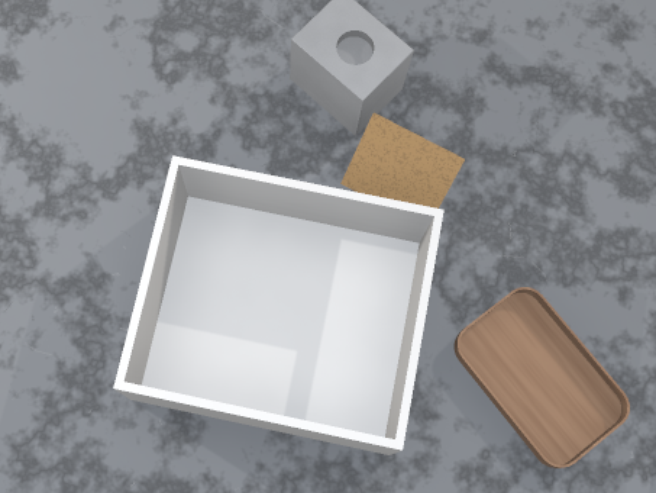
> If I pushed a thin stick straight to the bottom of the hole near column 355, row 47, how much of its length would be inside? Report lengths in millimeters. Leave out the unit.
9
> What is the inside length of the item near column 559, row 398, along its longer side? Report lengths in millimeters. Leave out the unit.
106
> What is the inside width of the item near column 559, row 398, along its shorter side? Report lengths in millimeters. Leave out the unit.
67
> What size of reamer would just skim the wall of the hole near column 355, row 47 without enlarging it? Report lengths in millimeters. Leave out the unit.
25
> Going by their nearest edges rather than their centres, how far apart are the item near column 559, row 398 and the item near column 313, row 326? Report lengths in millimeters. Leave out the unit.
30
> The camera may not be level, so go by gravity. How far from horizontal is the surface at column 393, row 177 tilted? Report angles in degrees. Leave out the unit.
47
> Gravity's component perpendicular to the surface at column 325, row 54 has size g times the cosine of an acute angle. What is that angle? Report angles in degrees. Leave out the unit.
1
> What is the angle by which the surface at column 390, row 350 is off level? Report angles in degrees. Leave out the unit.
0
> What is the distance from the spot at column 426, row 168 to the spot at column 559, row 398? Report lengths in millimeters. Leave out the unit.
176
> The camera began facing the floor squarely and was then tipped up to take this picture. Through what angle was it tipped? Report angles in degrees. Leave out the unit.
15
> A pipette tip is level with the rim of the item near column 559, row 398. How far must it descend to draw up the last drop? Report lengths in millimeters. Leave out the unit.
11
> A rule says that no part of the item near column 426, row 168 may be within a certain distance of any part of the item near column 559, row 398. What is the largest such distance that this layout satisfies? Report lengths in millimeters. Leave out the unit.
69
